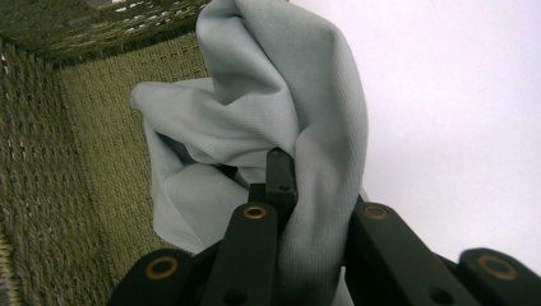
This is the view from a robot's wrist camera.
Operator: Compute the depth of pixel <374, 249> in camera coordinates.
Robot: In this image, the depth of pixel <374, 249> is roughly 6 cm.
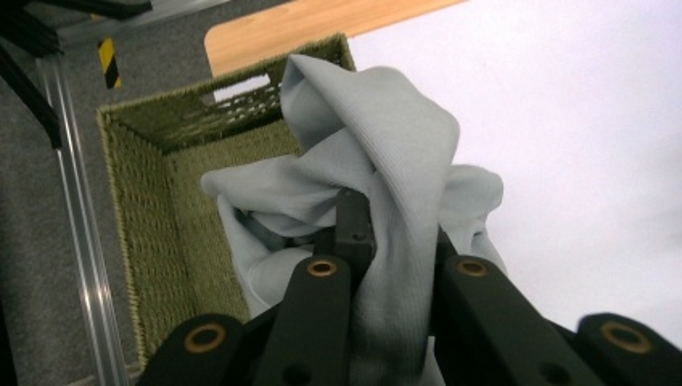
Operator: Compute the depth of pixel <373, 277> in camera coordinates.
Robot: In this image, the depth of pixel <373, 277> is roughly 8 cm.
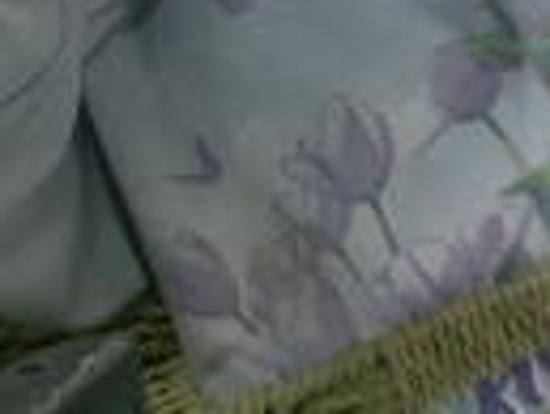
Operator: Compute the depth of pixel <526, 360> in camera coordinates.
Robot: In this image, the depth of pixel <526, 360> is roughly 22 cm.
